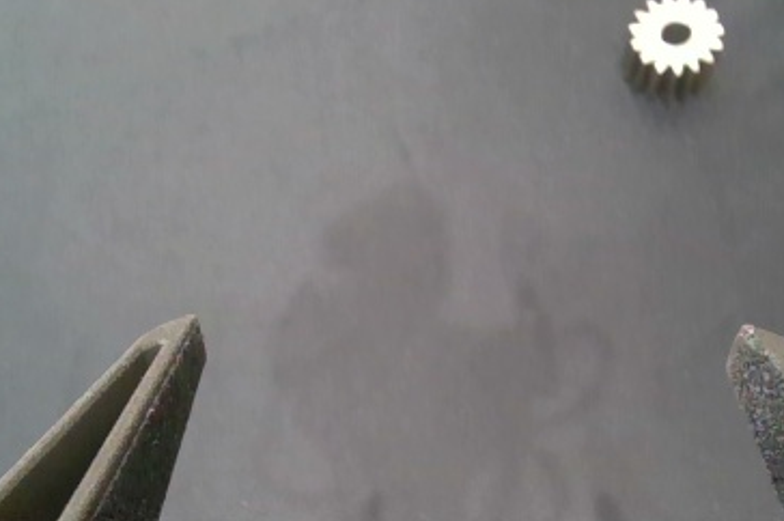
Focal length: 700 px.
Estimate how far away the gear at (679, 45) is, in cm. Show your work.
Actual size ≈ 4.2 cm
Edge pixels: (632, 45), (722, 45)
Size in the image = 722 - 632 = 90 px
Depth = focal length · actual size / size in the image = 700 · 4.2 / 90 = 32.7 cm
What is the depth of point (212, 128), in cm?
37.3
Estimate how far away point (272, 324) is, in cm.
34.6
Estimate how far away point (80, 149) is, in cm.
37.8
